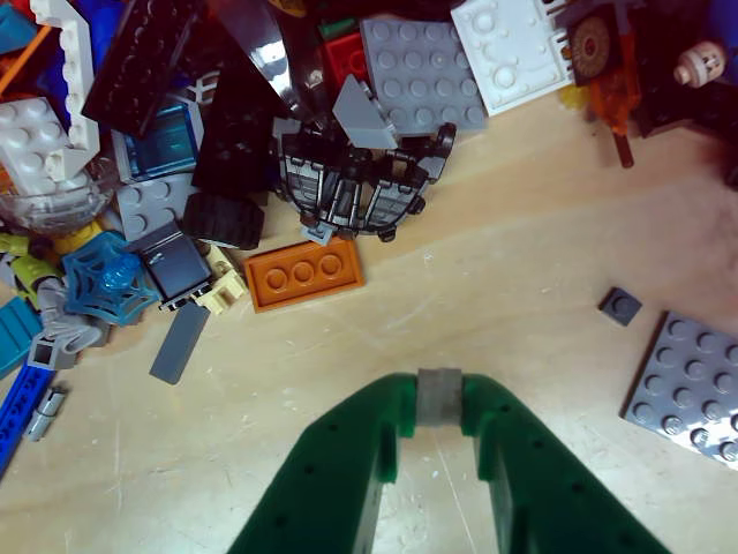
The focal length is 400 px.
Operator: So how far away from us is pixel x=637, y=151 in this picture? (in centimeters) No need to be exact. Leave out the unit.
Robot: 14
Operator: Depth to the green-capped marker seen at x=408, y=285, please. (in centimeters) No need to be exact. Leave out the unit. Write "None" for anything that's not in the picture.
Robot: None
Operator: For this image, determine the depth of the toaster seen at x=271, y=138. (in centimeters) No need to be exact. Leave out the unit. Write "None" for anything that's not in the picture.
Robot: None
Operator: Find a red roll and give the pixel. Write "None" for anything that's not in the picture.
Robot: None
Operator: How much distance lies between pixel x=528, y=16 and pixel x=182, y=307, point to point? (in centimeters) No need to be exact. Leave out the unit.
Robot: 16
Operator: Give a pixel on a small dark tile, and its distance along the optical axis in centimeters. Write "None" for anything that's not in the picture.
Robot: x=619, y=305, 14 cm
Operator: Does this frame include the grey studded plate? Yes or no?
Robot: Yes
